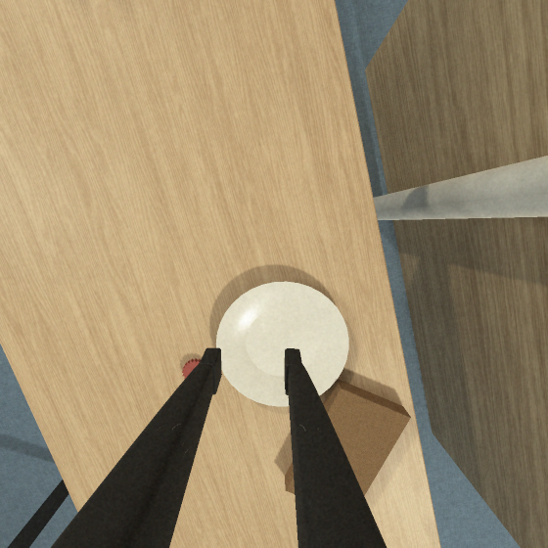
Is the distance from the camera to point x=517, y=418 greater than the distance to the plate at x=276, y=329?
Yes.

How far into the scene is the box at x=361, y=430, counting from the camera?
387 mm.

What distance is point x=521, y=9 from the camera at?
471 mm.

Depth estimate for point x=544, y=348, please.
598 mm.

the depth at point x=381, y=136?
1081 mm.

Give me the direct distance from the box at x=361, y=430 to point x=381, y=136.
1044 mm.

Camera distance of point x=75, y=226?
360 mm.

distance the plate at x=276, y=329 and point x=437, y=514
1730 mm.

